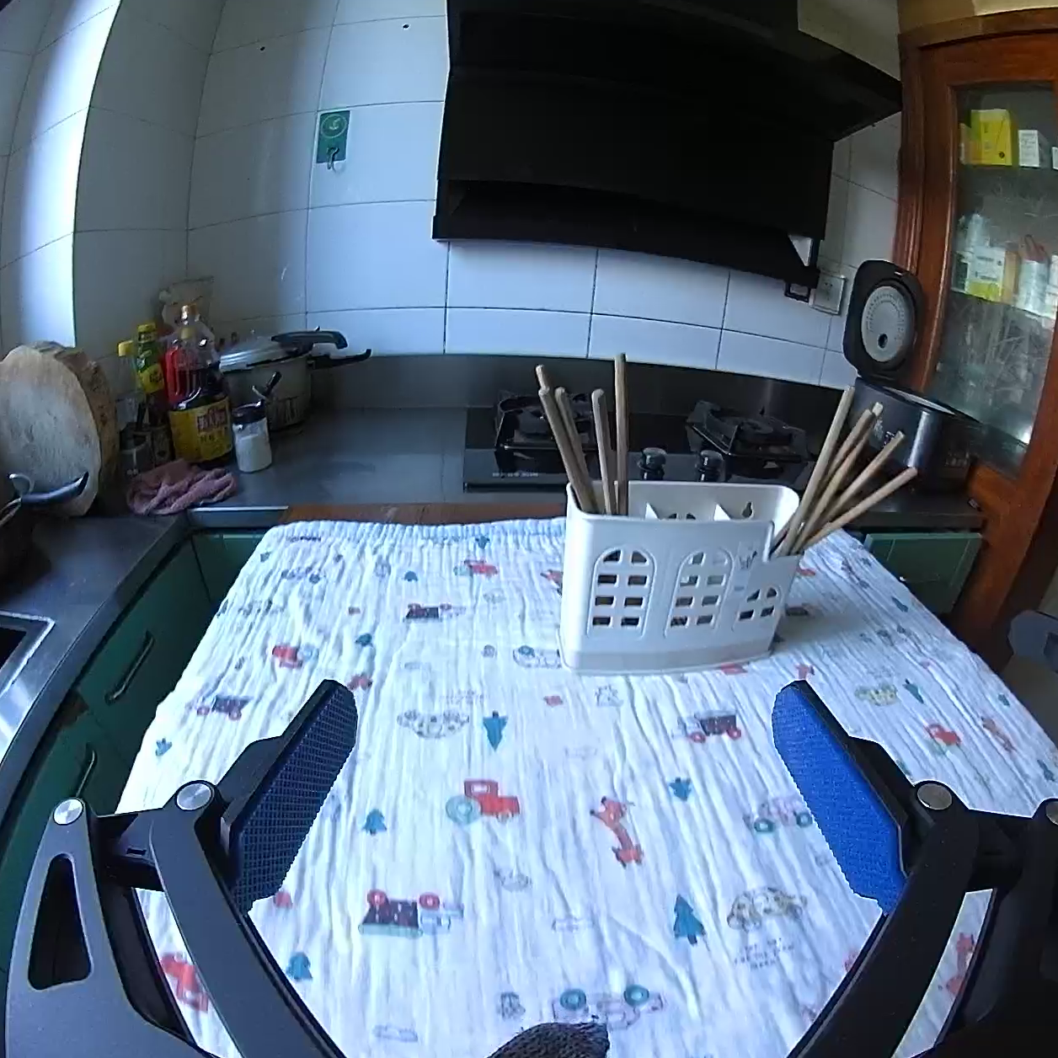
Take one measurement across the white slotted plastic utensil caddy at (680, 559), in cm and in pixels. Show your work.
Real span ~ 15.6 cm
Edges: (680, 483), (680, 670)
Span in pixels = 670 - 483 = 187 px
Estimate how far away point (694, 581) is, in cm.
38.4
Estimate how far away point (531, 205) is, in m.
0.925
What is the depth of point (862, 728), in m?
0.360
